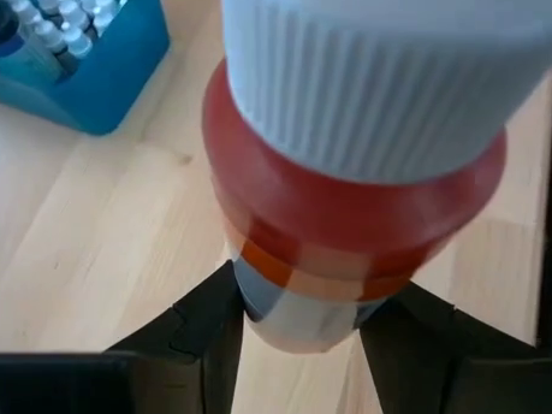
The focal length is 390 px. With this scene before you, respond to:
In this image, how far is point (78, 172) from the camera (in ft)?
0.945

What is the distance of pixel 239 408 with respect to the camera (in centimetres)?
21.6

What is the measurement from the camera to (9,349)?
241 mm

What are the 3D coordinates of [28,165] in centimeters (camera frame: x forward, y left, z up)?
(29.5, 19.2, 3.2)

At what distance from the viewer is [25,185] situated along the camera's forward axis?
28.8 cm

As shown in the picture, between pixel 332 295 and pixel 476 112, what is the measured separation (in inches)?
1.36

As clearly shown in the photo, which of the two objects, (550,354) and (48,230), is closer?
(550,354)

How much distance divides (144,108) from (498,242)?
267 mm

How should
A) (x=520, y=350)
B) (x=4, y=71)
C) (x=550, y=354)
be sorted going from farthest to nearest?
(x=4, y=71), (x=550, y=354), (x=520, y=350)

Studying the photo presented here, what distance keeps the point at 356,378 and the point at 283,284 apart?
180mm

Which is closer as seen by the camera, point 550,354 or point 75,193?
point 550,354

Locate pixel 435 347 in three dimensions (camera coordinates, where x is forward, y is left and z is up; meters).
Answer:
(0.064, -0.026, -0.023)

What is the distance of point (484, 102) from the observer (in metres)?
0.037

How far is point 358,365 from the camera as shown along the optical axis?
8.63 inches

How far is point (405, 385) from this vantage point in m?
0.075

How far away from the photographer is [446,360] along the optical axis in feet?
0.201

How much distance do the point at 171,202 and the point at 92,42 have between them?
0.142 meters

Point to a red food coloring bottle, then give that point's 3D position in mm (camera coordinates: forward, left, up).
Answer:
[354,220], at (47, -9, -2)
